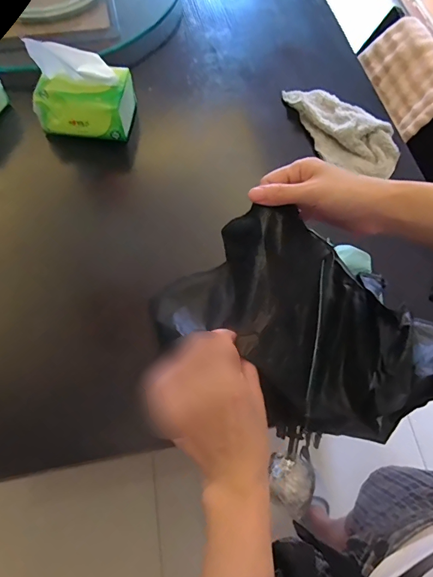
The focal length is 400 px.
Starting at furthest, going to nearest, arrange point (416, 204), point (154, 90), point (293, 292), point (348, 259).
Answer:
1. point (154, 90)
2. point (348, 259)
3. point (293, 292)
4. point (416, 204)

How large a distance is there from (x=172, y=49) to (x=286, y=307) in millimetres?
646

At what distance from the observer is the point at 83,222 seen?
76.0cm

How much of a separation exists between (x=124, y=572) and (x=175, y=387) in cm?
159.6

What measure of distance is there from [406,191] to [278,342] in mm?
158

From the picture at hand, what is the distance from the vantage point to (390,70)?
0.831 m

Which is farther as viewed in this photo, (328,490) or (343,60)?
(328,490)

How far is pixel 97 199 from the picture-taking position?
2.439ft

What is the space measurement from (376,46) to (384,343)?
30.14 inches

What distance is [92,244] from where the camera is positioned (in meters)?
0.777

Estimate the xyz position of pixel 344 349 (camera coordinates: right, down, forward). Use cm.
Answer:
(13.1, 6.2, 40.5)

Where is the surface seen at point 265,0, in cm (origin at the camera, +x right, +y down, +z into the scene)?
(10.7, -62.6, 86.5)

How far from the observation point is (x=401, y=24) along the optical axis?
822mm

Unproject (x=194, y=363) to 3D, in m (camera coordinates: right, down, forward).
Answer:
(-0.017, 0.056, 0.298)

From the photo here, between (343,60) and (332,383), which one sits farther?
(343,60)

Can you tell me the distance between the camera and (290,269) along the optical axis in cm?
36.5

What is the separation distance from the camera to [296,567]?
29.3cm

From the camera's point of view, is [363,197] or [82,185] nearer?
[363,197]

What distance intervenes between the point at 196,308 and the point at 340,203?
21.6 cm

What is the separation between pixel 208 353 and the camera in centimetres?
29.6

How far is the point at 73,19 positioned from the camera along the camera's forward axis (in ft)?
2.663

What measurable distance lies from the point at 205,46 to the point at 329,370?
68.5cm

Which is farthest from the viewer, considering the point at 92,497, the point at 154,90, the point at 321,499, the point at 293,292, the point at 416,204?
the point at 92,497
